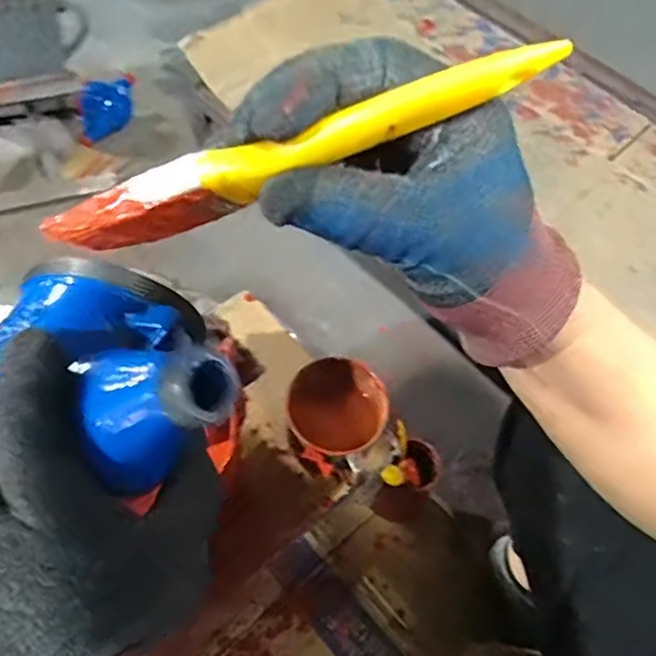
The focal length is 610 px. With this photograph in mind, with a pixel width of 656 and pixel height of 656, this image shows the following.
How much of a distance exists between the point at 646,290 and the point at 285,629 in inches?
28.73

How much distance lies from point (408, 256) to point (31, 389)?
0.424 ft

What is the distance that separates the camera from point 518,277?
0.220 m

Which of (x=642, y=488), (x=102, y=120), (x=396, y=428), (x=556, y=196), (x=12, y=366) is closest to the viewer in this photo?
(x=12, y=366)

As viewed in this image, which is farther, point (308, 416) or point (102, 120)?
point (102, 120)

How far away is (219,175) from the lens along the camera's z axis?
197 millimetres

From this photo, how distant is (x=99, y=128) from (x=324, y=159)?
44.30 inches

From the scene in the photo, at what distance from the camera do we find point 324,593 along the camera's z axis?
75.2 cm

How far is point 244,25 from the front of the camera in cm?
114.2

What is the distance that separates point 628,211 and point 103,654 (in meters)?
1.065

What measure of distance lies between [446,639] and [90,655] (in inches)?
24.70

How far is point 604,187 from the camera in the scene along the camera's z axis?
1060mm

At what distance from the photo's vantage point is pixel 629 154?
1.111 metres

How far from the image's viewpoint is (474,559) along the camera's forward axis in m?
0.778

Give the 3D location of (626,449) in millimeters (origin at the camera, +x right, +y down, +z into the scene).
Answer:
(148, 60, 302)

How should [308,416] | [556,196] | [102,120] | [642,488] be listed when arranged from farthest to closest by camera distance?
[102,120], [556,196], [308,416], [642,488]

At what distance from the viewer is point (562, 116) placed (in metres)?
1.158

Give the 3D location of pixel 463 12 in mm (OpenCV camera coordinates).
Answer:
(295, -688, 1329)

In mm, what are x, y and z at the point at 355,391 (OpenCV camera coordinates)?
(27, 63, 609)

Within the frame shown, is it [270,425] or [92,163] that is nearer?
[270,425]

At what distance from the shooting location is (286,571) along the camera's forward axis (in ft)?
2.491

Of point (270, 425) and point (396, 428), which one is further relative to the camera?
point (396, 428)
